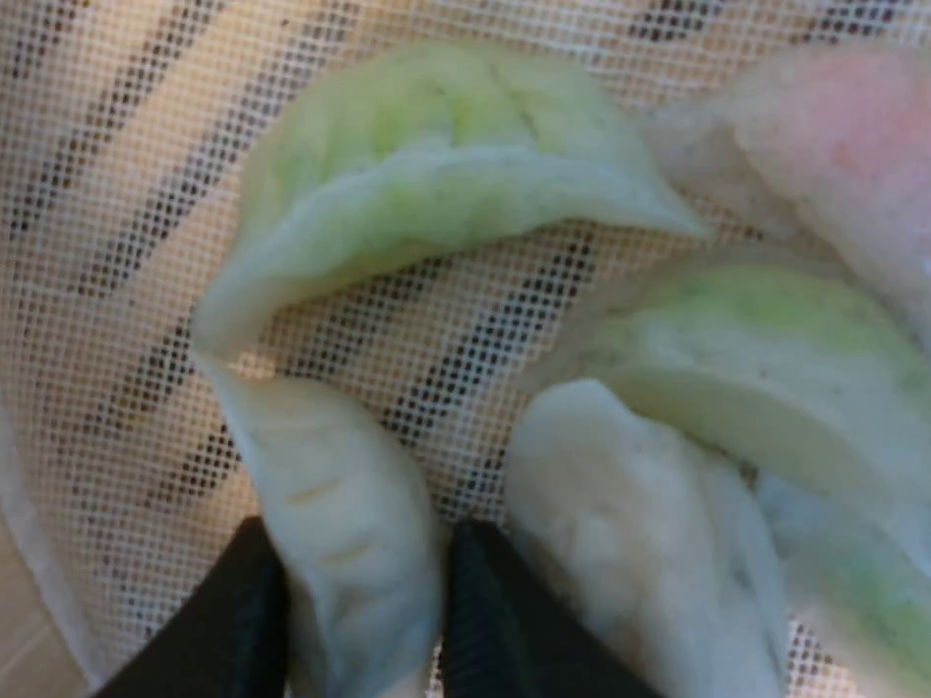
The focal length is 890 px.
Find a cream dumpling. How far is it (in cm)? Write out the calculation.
Pixel: (332, 482)
Opposite edges: (263, 525), (423, 477)
Apparent size = √((423 - 263)² + (525 - 477)²) = 167 px
Actual size ≈ 2.0 cm
Distance from the camera = focal length × actual size / apparent size = 890 × 2.0 / 167 = 10.7 cm
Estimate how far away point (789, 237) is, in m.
0.095
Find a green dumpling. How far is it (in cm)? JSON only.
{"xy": [404, 166], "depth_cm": 8.8}
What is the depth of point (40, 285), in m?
0.121
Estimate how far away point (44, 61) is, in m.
0.116
